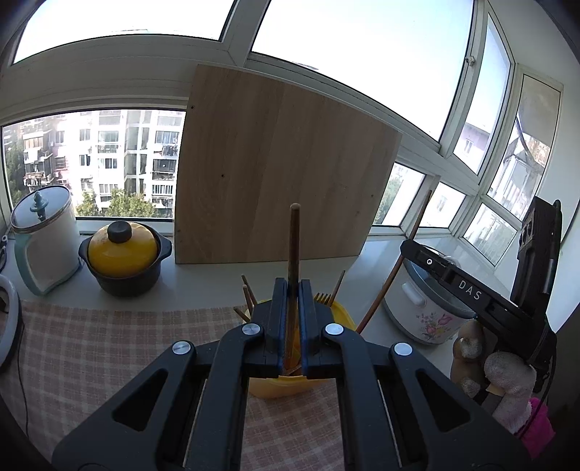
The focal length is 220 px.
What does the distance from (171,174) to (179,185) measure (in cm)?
13.7

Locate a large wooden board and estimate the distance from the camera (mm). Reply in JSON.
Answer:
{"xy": [283, 170], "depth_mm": 458}

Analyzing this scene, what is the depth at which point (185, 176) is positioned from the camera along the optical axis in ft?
1.237

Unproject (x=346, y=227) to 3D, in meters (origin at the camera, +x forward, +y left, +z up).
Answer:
(0.623, -0.158, 0.002)

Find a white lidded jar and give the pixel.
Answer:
(45, 236)

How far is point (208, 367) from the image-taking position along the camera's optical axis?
0.064 meters

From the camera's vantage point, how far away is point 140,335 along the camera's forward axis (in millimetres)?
281

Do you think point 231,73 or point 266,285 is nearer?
point 231,73

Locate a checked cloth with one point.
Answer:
(109, 348)

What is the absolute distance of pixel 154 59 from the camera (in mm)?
260

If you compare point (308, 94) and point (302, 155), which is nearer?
point (308, 94)

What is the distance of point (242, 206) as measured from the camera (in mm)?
458

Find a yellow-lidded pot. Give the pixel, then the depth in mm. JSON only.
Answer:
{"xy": [123, 254], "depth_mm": 303}

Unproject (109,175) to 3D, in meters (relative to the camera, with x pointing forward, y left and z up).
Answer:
(0.400, 0.441, 0.128)

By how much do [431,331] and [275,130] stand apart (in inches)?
21.58

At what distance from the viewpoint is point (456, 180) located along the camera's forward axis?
89.5 centimetres

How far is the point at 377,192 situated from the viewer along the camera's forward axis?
0.610m

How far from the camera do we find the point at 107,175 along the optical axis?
397mm

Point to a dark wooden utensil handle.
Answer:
(294,246)

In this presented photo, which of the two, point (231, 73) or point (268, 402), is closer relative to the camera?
point (268, 402)

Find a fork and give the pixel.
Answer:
(323, 298)

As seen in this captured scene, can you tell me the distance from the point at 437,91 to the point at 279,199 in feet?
2.610

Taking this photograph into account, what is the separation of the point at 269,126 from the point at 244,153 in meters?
0.070
